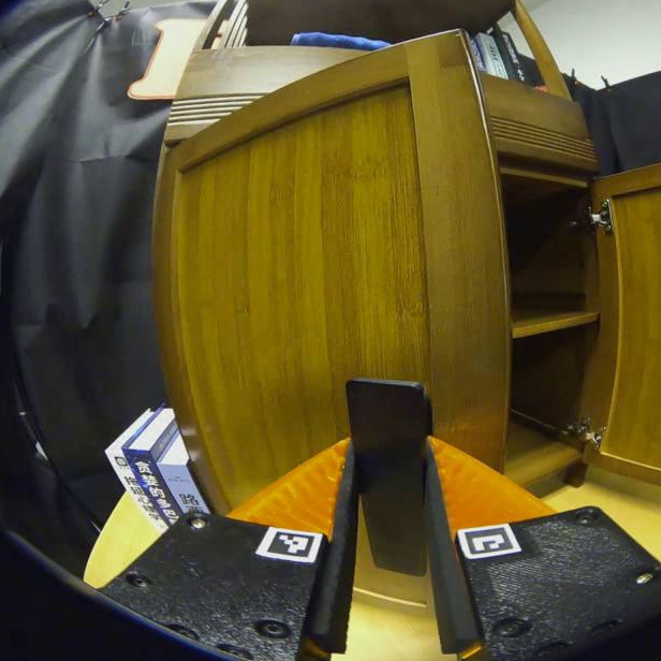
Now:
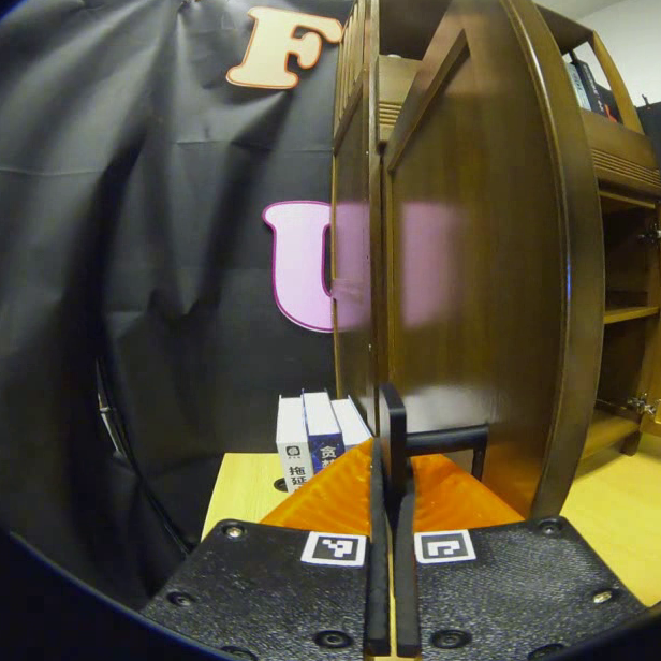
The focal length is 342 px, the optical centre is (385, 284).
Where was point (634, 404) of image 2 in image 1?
[576, 429]
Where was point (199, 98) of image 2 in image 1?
[103, 116]
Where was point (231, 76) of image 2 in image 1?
[132, 91]
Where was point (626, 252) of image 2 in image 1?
[556, 246]
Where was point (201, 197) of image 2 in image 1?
[98, 213]
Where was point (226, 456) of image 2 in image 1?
hidden
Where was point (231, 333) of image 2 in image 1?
[129, 345]
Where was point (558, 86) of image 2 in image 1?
moved
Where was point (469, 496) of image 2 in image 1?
on the gripper
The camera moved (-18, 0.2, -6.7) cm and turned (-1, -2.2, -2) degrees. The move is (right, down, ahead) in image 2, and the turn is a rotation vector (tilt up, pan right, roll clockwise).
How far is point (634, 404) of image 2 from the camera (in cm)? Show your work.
Match in image 1: (576, 429)
Lens distortion: too large to triangulate
Depth by eye ≈ 52.4 cm
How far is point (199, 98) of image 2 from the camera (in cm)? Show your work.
Match in image 1: (103, 116)
Lens distortion: too large to triangulate
Depth by eye ≈ 52.5 cm
